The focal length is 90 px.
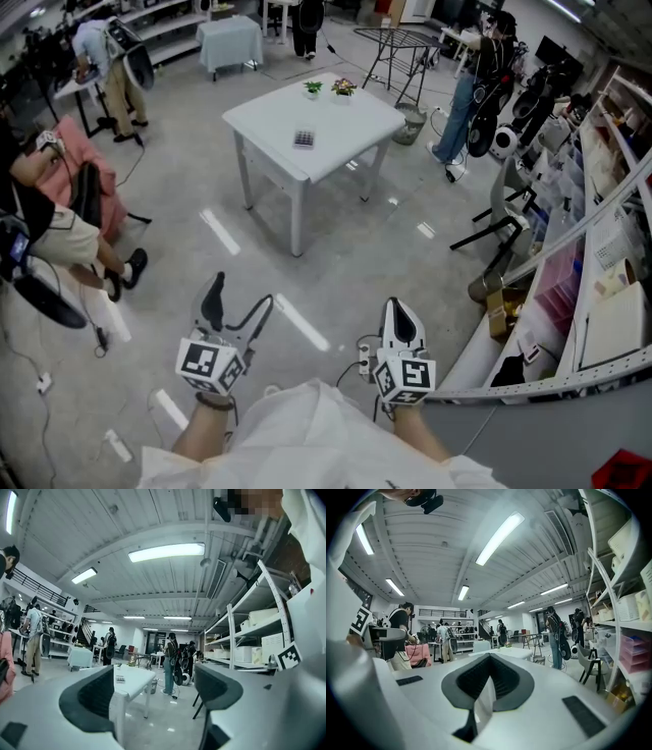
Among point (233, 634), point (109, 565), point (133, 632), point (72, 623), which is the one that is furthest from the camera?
point (133, 632)

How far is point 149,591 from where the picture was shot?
2.928m

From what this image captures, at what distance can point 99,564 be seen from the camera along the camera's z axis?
179.3 centimetres

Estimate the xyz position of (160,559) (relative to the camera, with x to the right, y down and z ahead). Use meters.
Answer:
(-0.042, -1.297, 1.740)

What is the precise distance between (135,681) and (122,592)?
3.101 metres

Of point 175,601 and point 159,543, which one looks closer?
point 159,543

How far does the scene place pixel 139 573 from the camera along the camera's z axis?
85.51 inches

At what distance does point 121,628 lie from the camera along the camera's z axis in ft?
17.407

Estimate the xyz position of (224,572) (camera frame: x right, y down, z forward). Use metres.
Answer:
(1.259, -0.955, 1.528)

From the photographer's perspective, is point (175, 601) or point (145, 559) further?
point (175, 601)

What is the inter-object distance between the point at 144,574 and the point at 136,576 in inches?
10.45

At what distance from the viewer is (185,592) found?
273.8cm

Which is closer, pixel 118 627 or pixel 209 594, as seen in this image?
pixel 209 594

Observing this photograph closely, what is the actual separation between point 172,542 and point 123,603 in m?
3.425

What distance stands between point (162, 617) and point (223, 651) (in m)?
3.566

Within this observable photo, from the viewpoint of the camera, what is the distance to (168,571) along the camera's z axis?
204.4cm

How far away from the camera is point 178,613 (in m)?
4.471

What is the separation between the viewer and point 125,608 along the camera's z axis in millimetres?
4612

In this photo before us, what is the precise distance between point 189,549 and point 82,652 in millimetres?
3518

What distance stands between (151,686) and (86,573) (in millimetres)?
3177

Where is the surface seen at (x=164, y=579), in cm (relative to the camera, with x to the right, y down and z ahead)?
(4.9, -108.9, 231.8)

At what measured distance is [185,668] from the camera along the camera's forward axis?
3.192 meters

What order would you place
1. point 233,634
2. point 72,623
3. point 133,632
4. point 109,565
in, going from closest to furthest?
point 233,634 → point 109,565 → point 72,623 → point 133,632
